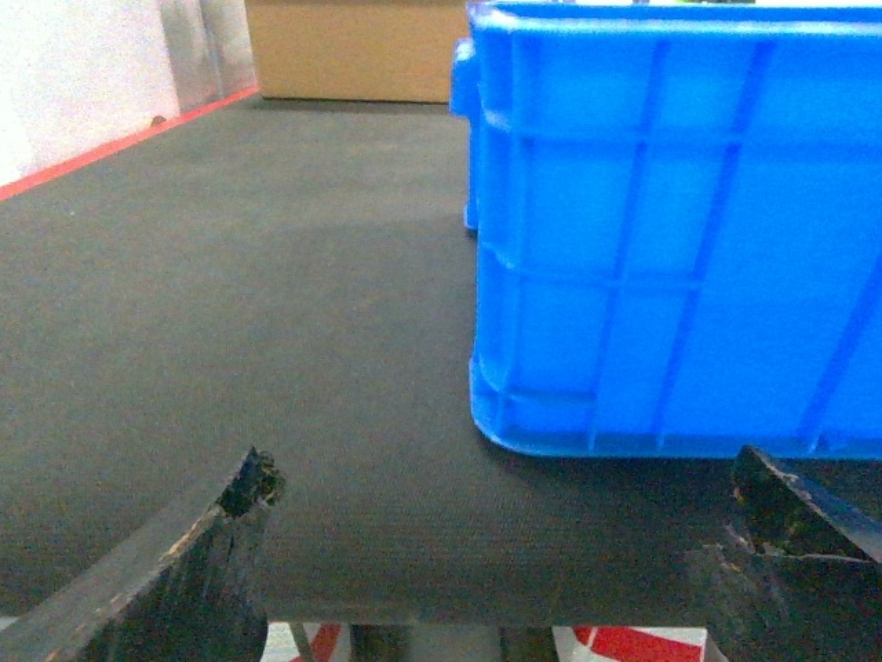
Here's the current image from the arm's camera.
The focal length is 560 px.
Where's the larger blue bin relative to you, gripper frame, all three ways in inches? Answer in a sentence.
The fingertips will meet the larger blue bin after a gripper-frame move of 2.6 in right, 0.6 in up and 4.3 in forward.
